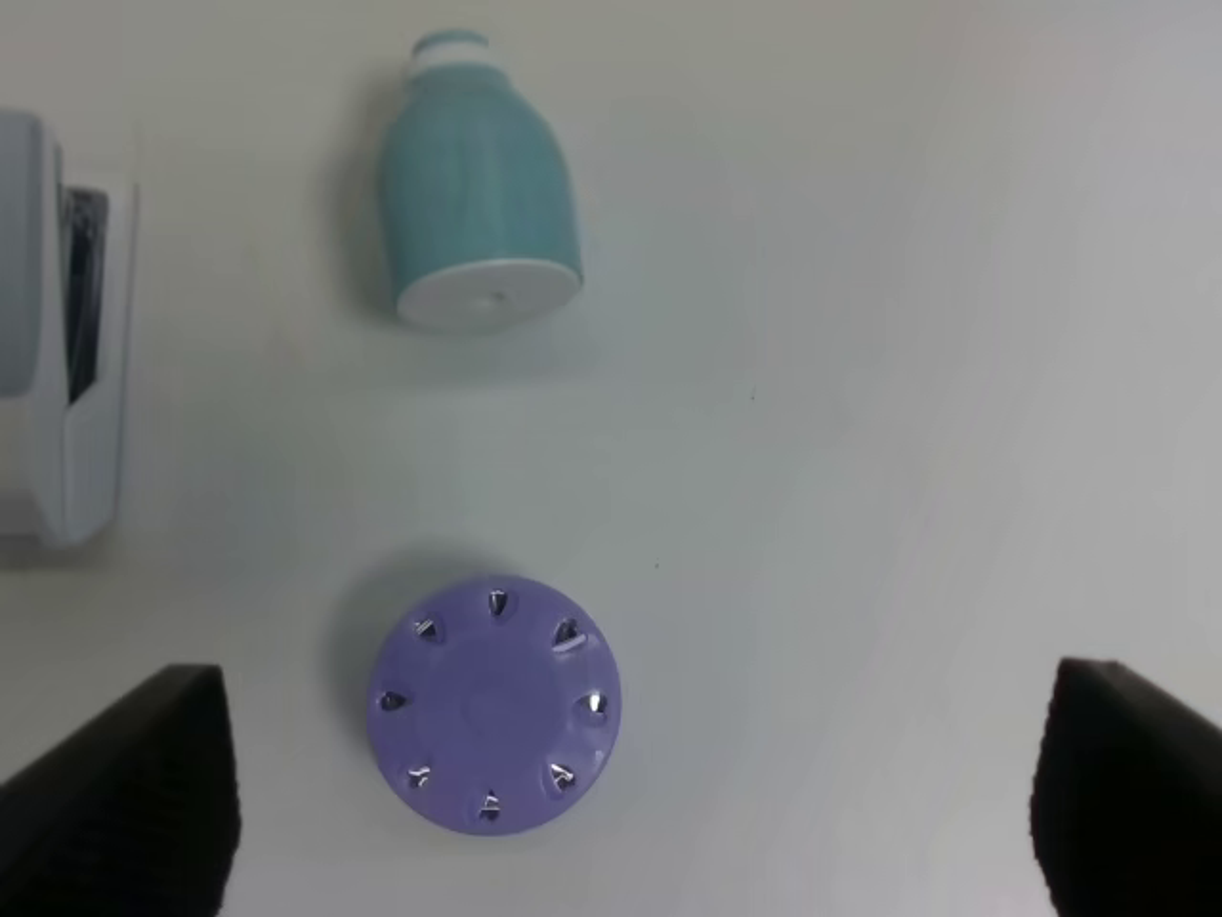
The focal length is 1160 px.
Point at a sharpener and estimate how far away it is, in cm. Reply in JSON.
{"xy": [478, 191], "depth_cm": 34.3}
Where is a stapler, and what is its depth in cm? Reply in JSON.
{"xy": [67, 365], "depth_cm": 39.3}
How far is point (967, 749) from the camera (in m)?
0.40
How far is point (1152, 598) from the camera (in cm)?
41.8
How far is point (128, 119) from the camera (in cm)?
43.9
